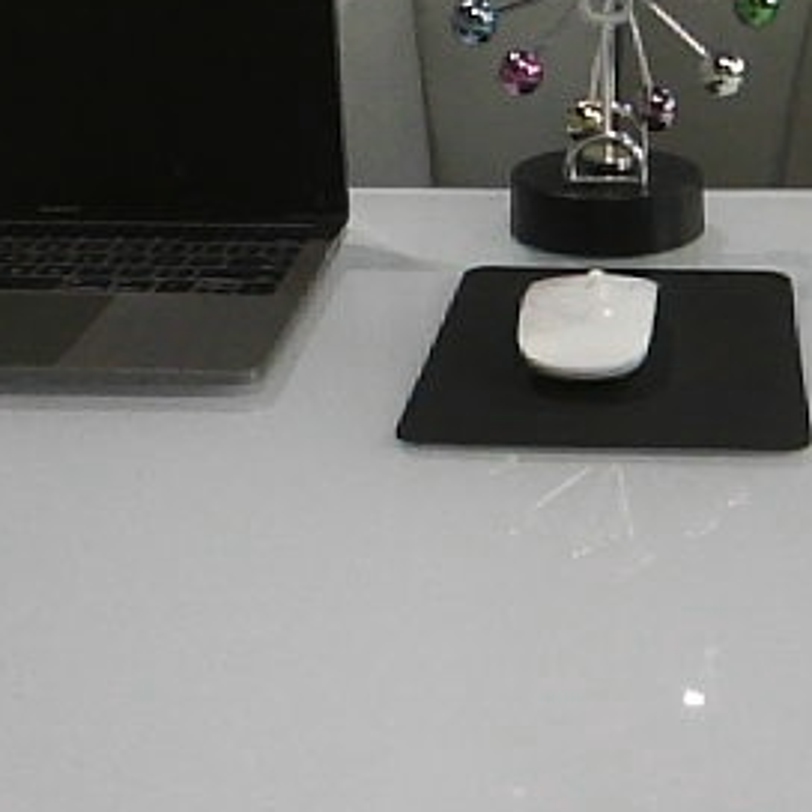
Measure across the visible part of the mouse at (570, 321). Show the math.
Real size ≈ 5.6 cm
Opposite edges: (522, 315), (649, 333)
Apparent size = √((649 - 522)² + (333 - 315)²) = 128 px
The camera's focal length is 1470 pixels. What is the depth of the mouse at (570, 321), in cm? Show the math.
Distance from the camera = focal length · real size / apparent size = 1470 · 5.6 / 128 = 64.3 cm
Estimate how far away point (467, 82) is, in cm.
99.4
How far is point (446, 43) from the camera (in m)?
0.986
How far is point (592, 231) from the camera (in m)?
0.763
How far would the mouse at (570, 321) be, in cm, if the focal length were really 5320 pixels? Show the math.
Distance from the camera = focal length · real size / apparent size = 5320 · 5.6 / 128 = 232.7 cm
